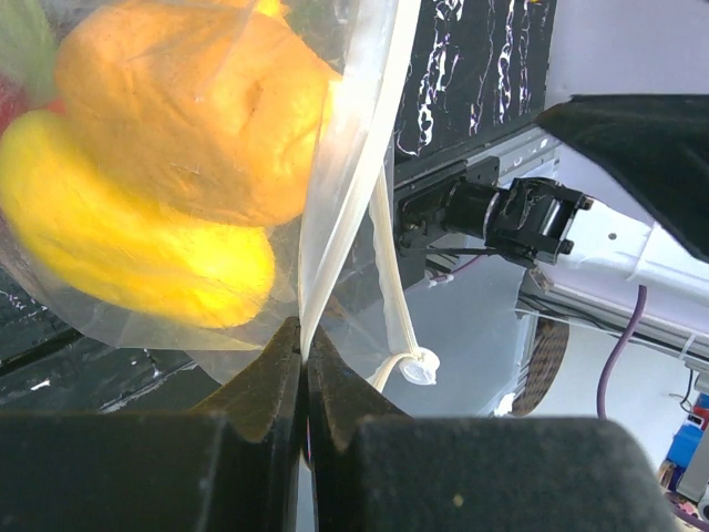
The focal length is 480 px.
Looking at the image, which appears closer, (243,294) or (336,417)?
(336,417)

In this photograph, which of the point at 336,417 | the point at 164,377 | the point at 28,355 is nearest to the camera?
the point at 336,417

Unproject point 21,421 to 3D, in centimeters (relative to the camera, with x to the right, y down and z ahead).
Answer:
(-2.3, 1.1, 3.1)

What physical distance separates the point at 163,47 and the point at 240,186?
45 mm

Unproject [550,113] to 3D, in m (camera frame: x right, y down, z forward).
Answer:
(0.059, -0.046, 0.150)

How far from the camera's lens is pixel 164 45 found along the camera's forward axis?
0.436ft

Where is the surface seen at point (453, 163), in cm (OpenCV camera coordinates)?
(11.5, -12.0, 57.5)

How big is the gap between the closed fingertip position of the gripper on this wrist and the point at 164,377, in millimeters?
268

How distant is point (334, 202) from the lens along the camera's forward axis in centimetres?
10.6

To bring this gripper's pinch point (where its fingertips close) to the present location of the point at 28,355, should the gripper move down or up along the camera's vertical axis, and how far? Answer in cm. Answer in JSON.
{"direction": "down", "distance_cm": 3.8}

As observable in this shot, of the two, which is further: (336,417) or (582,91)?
(582,91)

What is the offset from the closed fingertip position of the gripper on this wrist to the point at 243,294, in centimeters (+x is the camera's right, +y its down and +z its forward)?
(-2.8, -0.8, 3.7)

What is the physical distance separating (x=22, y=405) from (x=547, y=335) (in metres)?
1.338

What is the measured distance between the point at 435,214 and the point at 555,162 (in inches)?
13.11

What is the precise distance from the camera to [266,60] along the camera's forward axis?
0.435 feet

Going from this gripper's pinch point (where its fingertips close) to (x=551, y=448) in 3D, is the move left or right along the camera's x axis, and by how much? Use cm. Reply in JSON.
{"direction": "right", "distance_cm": 2.9}

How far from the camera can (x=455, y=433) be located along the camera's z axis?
3.3 cm

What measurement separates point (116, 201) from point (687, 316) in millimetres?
826

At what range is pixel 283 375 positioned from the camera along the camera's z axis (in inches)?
3.81

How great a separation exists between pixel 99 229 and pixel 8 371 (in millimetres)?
195

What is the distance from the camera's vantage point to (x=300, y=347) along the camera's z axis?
0.378 ft

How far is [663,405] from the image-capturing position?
4.560ft

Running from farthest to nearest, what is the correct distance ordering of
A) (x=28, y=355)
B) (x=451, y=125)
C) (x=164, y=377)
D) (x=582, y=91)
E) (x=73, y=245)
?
(x=582, y=91) > (x=451, y=125) > (x=164, y=377) > (x=28, y=355) > (x=73, y=245)

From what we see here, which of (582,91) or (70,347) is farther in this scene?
(582,91)

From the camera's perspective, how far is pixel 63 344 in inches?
11.87

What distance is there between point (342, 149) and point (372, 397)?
0.173ft

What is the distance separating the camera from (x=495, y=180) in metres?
0.656
